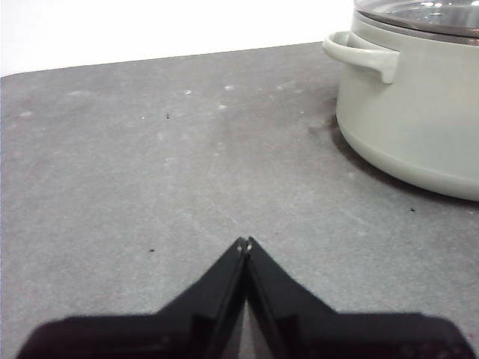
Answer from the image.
> If the gripper's shell got scuffed by the lid @ 447,16, which side, right or left in the camera's view, would the scuff most likely be on?
Right.
> With the gripper at the image centre, which of its sides is more likely to bump the lid @ 447,16, right or left?
Right.
> After a horizontal flip (left swapped with right), which half of the image would the part of the pot @ 408,108 be in, left or right?
Left.
